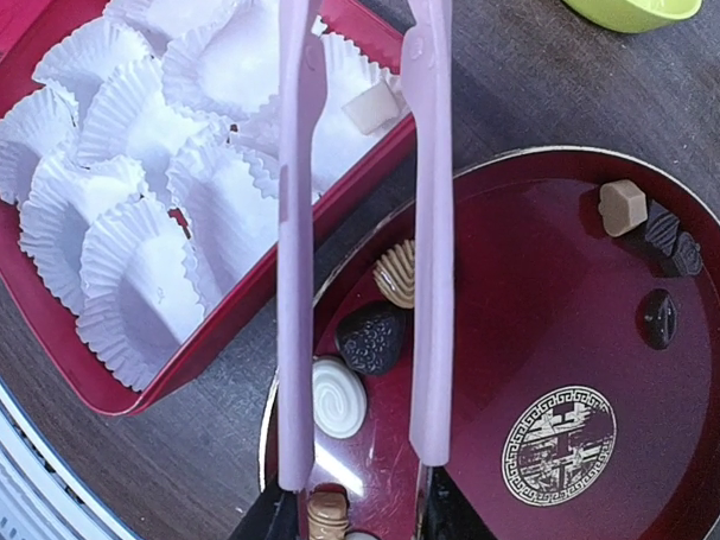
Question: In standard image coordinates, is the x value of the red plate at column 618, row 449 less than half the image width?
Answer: no

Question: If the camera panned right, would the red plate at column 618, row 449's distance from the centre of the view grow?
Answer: no

